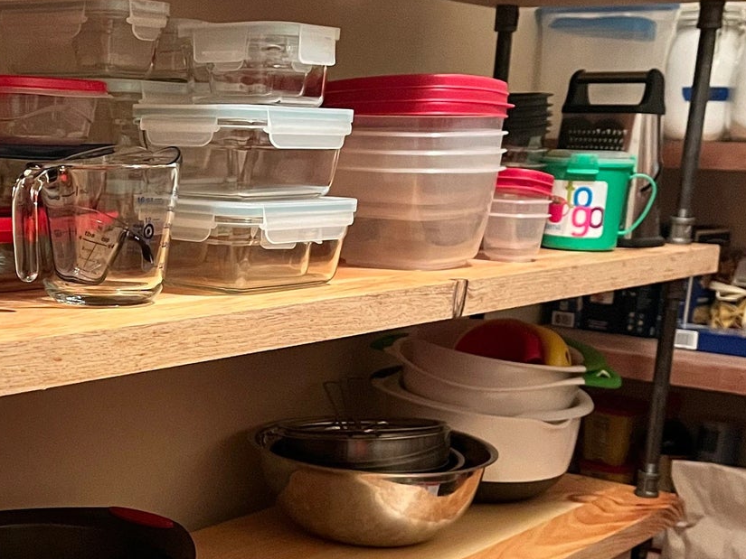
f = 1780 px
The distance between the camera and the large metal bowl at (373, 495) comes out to 1.8m.
